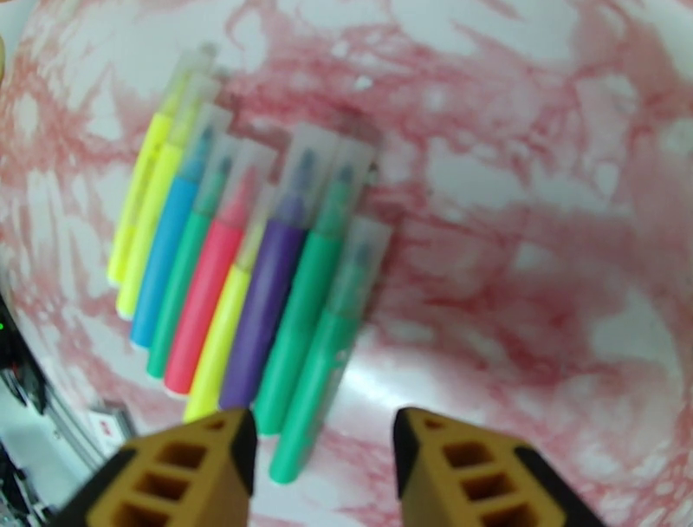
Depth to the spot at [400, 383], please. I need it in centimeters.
~13.6 centimeters
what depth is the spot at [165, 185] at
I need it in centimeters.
~15.5 centimeters
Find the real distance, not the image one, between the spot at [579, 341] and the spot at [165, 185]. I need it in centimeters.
~19.2 centimeters
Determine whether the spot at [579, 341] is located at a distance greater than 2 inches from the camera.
yes
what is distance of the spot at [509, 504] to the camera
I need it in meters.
~0.045 meters
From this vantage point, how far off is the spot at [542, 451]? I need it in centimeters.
~11.5 centimeters
